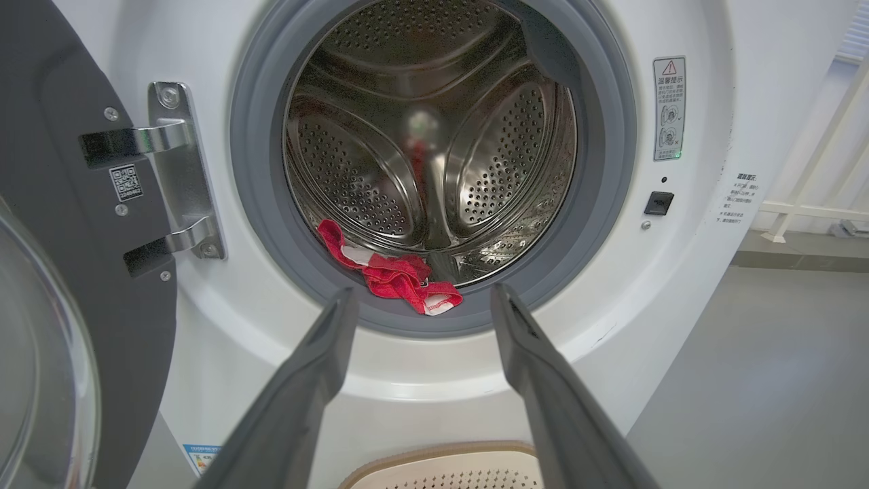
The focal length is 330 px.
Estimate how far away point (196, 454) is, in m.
0.363
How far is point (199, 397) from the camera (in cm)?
32.0
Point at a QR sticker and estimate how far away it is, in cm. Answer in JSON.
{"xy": [125, 178], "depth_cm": 18.9}
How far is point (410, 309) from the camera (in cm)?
34.2
